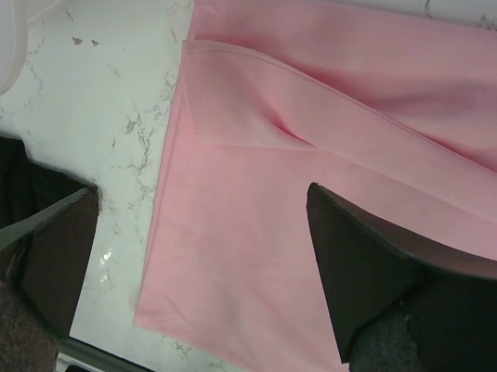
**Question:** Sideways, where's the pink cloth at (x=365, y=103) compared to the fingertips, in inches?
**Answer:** Right 3.7in.

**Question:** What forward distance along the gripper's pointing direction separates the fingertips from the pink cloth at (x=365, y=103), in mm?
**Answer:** 71mm.

